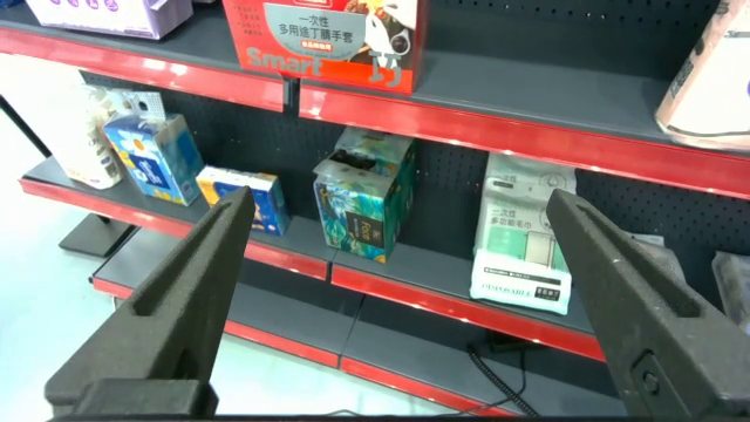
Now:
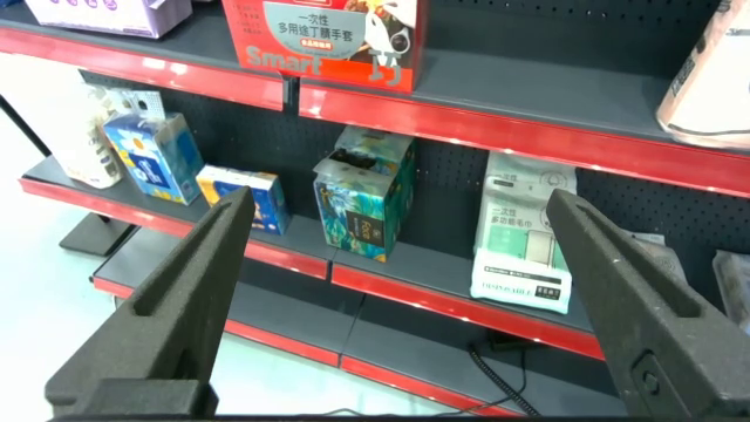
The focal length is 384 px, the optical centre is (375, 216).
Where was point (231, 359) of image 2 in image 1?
[230, 359]
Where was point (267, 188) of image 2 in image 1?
[267, 189]
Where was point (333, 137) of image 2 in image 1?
[333, 138]
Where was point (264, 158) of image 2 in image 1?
[264, 159]
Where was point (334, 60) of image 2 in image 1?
[334, 61]
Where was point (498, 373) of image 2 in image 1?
[498, 374]
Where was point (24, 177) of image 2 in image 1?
[24, 178]
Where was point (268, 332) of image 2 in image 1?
[268, 333]
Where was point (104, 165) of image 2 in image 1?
[105, 166]
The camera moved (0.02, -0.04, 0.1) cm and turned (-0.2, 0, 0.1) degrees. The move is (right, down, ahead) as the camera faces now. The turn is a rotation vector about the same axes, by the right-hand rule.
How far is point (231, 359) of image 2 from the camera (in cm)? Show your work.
Match in image 1: (230, 359)
Lens distortion: small
Corrected for the turn = (230, 359) rotated by (0.2, 0, -0.1) degrees = (230, 358)
Disparity in x = 230 - 231 = -1 px, too small to triangulate
Depth by eye ~ 110.8 cm
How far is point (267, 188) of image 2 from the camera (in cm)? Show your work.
Match in image 1: (267, 189)
Lens distortion: small
Corrected for the turn = (267, 189) rotated by (0.2, 0, -0.1) degrees = (267, 188)
Disparity in x = 267 - 267 = 0 px, too small to triangulate
Depth by eye ~ 69.4 cm
